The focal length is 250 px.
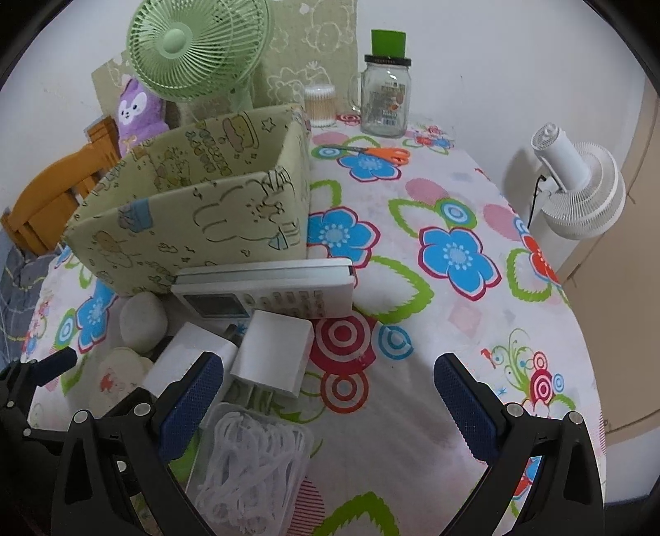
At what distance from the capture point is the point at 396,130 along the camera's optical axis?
340 millimetres

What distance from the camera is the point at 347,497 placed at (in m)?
0.107

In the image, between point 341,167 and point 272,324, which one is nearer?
point 272,324

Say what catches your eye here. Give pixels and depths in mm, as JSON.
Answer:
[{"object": "remote", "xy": [264, 290], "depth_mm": 149}]

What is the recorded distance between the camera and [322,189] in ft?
0.880

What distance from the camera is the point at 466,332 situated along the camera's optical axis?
164 millimetres

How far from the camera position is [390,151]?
32.3 centimetres

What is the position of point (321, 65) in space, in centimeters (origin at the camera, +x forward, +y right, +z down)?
(35.3, -1.3, -41.5)

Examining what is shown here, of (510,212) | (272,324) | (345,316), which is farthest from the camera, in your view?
(510,212)

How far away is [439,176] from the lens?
285mm

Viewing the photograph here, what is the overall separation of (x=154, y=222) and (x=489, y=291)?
9.83 inches

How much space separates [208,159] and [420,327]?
274 mm

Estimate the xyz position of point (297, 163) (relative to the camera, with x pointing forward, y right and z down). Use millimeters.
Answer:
(146, -19, -75)

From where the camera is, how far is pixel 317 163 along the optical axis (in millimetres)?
306

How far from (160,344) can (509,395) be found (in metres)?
0.263

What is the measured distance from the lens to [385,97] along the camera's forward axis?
0.977 feet

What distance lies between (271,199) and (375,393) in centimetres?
12.8

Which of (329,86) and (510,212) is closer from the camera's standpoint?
(510,212)
